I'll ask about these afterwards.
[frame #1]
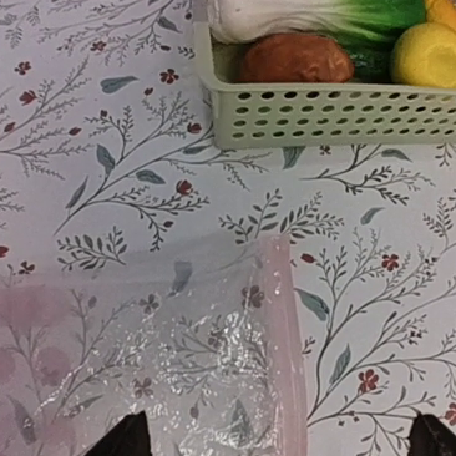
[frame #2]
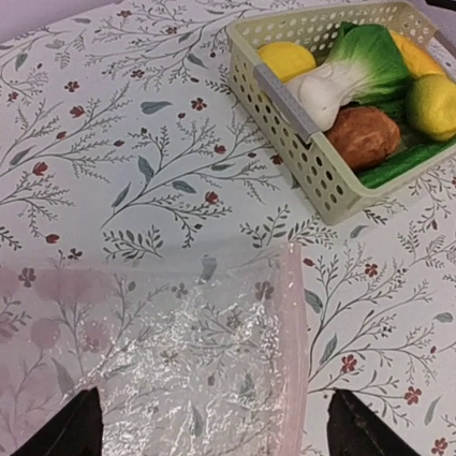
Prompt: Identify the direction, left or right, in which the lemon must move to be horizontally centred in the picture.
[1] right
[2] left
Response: 2

